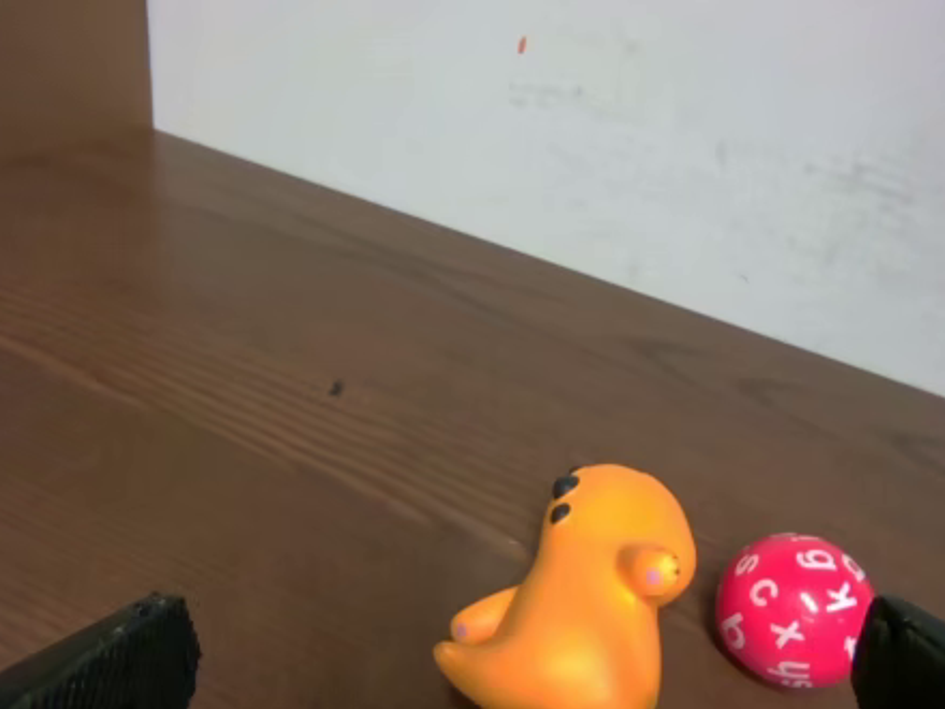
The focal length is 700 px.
gap between jaw tips and the orange toy, in centimeters? Number only.
Answer:
13.7
Please report the left/right offset of the ball from the gripper. (Unit: centimeters)
Answer:
right 11.5
How far is it, along the gripper's heading, from the fingertips to the ball, in centimeters? Number only.
Answer:
14.6
